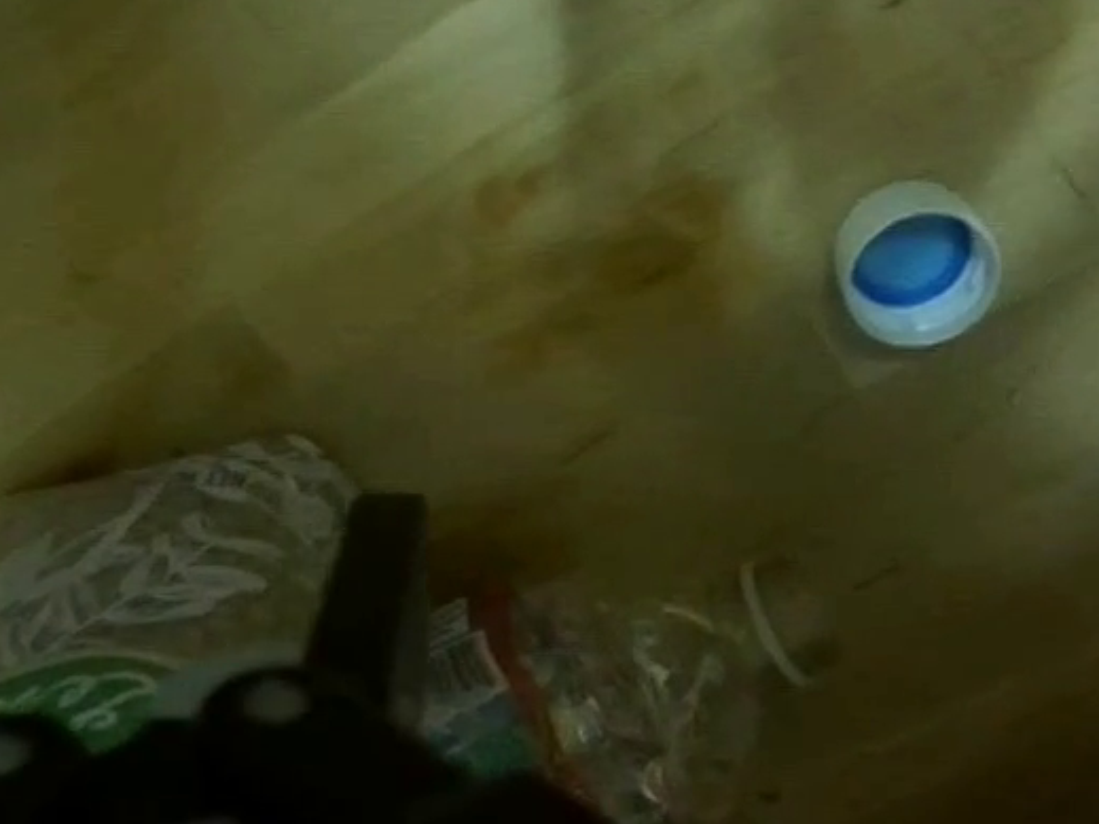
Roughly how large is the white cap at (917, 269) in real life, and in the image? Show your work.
True size ≈ 3.4 cm
Opposite edges: (877, 189), (951, 337)
Size in pixels = √((951 − 877)² + (337 − 189)²) = 165 px
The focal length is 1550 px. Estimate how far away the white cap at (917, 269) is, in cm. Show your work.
Distance = focal length × true size ÷ size in pixels = 1550 × 3.4 ÷ 165 = 31.9 cm
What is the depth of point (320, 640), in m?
0.13
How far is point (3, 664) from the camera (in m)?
0.26
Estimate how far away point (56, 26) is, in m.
0.28
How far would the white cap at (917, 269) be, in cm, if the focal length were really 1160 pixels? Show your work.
Distance = focal length × true size ÷ size in pixels = 1160 × 3.4 ÷ 165 = 23.9 cm
